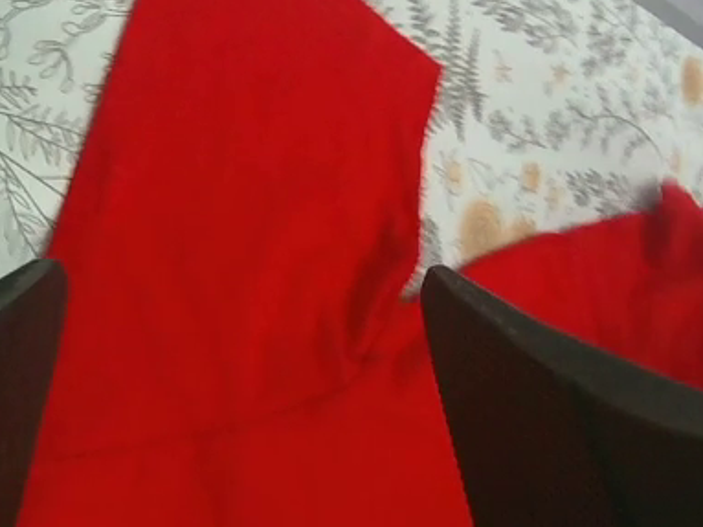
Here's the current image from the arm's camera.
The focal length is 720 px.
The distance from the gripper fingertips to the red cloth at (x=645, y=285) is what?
435 mm
